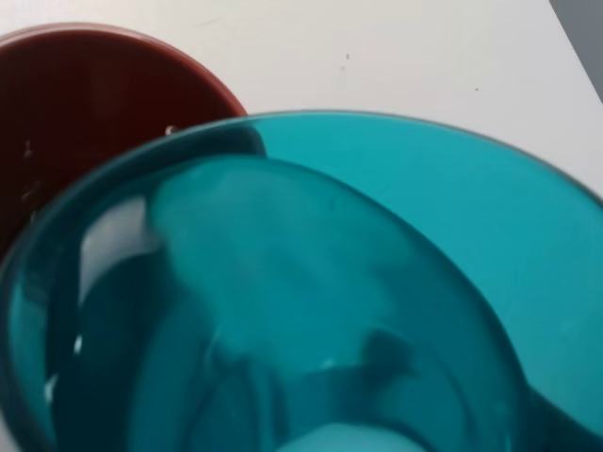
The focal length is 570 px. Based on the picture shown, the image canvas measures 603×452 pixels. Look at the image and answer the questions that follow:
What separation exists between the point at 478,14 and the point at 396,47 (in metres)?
0.07

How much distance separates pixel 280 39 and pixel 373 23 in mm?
56

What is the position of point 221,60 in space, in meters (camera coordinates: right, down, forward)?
(-0.038, -0.077, 0.267)

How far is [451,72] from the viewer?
0.32 metres

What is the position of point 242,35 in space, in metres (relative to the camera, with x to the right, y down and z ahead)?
(-0.029, -0.091, 0.275)

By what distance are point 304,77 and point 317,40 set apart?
24 mm

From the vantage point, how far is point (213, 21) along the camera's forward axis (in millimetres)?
271

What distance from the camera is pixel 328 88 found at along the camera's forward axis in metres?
0.28

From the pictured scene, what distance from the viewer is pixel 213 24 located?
0.27 metres

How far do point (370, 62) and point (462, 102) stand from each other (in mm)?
56

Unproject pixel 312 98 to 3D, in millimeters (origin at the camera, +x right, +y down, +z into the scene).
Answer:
(4, -62, 278)

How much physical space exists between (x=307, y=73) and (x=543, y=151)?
144 mm

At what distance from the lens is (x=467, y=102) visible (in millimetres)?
314

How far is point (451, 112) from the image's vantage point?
0.31m

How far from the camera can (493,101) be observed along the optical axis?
1.053ft

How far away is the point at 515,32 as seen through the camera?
34.5 cm

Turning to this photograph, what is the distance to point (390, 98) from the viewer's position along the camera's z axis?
0.29 meters

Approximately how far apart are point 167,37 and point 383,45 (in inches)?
4.44
